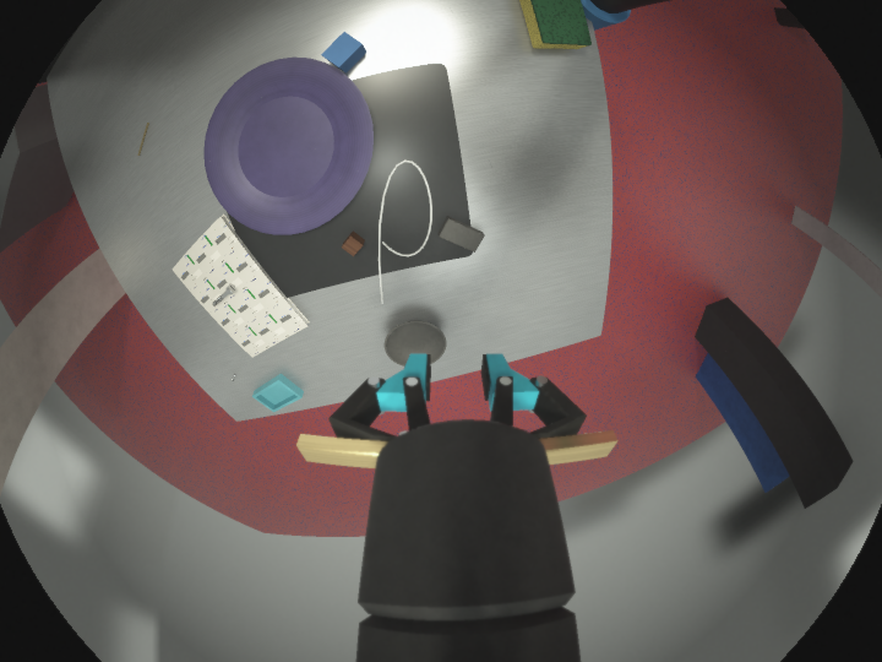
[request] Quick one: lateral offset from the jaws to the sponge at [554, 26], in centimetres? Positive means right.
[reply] +11.6
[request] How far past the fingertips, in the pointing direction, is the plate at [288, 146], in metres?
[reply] 0.244
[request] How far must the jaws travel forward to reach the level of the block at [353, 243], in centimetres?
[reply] 24.6
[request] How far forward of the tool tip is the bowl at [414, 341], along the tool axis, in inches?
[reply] 11.2
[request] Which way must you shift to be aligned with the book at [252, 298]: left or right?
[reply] left
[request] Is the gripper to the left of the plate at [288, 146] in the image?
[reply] no
